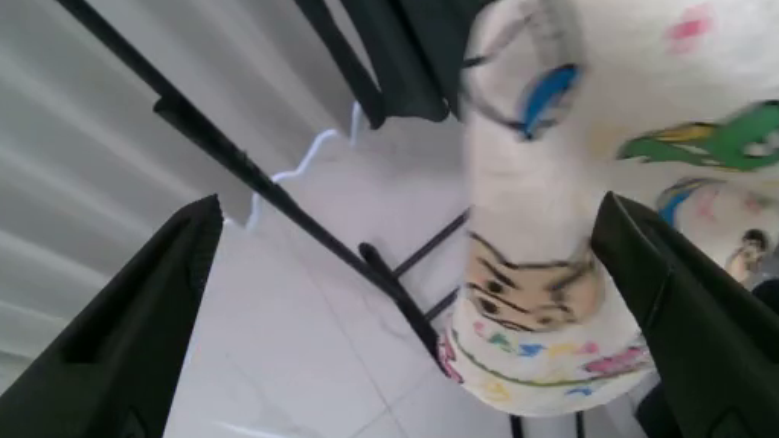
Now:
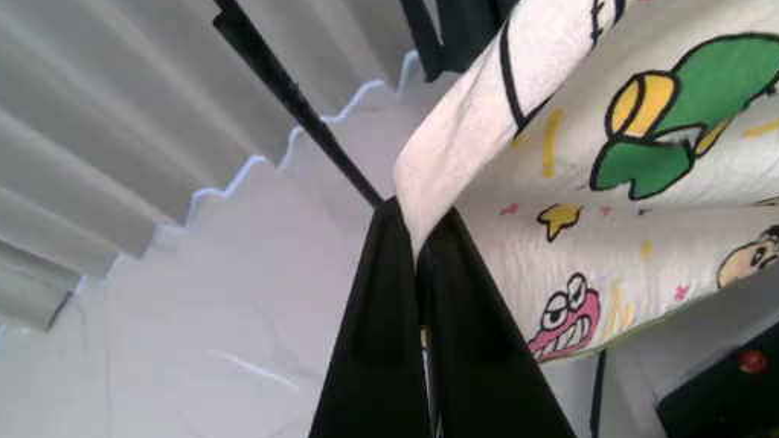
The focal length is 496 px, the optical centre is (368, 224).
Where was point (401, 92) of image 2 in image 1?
[354, 140]
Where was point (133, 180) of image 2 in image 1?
[101, 262]
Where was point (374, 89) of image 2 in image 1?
[328, 139]
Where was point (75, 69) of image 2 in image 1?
[29, 162]
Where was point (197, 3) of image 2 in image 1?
[140, 86]
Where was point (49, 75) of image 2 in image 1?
[3, 172]
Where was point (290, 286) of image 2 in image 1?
[272, 344]
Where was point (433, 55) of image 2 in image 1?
[374, 102]
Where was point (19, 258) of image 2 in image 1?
out of view
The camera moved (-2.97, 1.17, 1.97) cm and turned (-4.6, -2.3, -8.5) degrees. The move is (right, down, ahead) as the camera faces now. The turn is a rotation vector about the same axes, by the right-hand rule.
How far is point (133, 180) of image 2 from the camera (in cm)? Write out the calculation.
Match in image 1: (101, 262)
Lens distortion: small
Corrected for the turn = (101, 262) rotated by (4.6, 2.3, 8.5) degrees = (126, 184)
Parallax in x = 126 - 133 = -7 px, too small to triangulate
Depth ≈ 139.5 cm
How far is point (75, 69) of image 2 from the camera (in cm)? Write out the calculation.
Match in image 1: (29, 162)
Lens distortion: small
Corrected for the turn = (29, 162) rotated by (4.6, 2.3, 8.5) degrees = (67, 75)
Parallax in x = 67 - 75 = -8 px, too small to triangulate
Depth ≈ 115.1 cm
